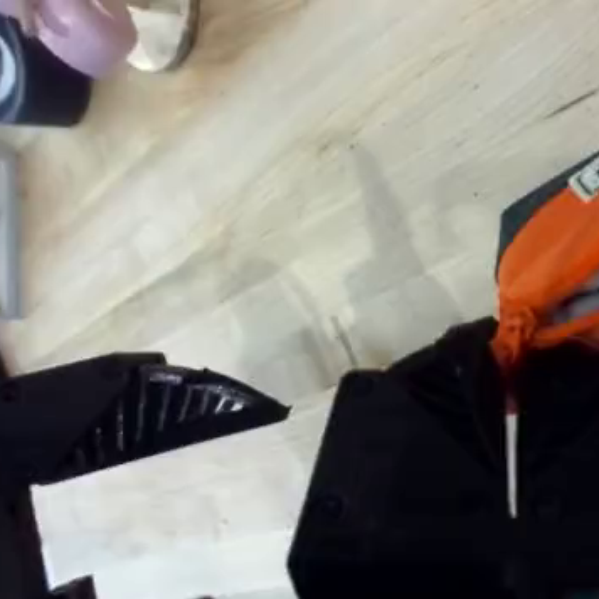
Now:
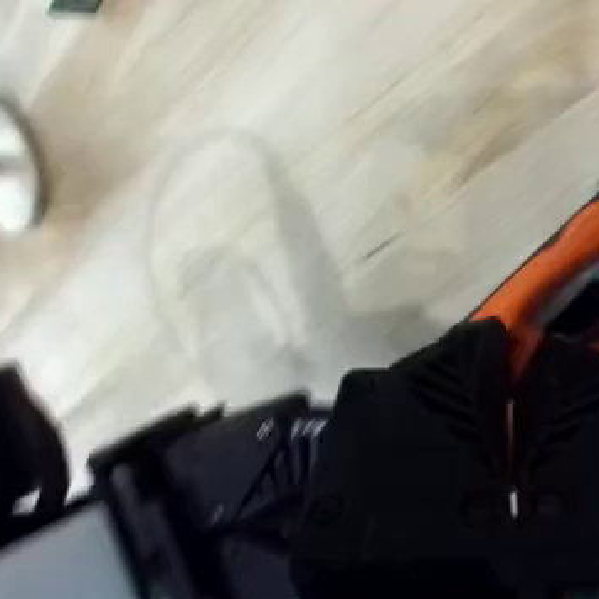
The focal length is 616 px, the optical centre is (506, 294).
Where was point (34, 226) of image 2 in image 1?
[173, 68]
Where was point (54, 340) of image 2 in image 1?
[164, 198]
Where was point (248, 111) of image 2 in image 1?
out of view
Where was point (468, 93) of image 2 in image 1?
out of view
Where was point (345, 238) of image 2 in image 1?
[532, 90]
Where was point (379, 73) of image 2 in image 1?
out of view
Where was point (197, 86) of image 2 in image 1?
out of view
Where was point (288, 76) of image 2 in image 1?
out of view
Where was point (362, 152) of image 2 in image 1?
out of view
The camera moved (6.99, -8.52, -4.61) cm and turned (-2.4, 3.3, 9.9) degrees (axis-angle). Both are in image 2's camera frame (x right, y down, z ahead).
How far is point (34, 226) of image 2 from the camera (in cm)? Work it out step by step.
Match in image 1: (173, 68)
Lens distortion: small
Without the rotation = (173, 68) rotated by (2.4, -3.3, -9.9) degrees = (82, 97)
Shift in y = 97 − 226 = -129 px
Pixels from centre = 97 − 294 = -197 px
Depth = (focal length × move down − pixels from centre × move ahead) / shift = (616 × (-8.52) − (-197) × (-4.61)) / (-129) = (-5248.32 − 908.17) / (-129) = -6156.49 / (-129) = 47.7 cm
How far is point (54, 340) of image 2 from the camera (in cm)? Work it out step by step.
Match in image 1: (164, 198)
Lens distortion: small
Without the rotation = (164, 198) rotated by (2.4, -3.3, -9.9) degrees = (100, 234)
Shift in y = 234 − 340 = -106 px
Pixels from centre = 234 − 294 = -60 px
Depth = (focal length × move down − pixels from centre × move ahead) / shift = (616 × (-8.52) − (-60) × (-4.61)) / (-106) = (-5248.32 − 276.6) / (-106) = -5524.92 / (-106) = 52.1 cm
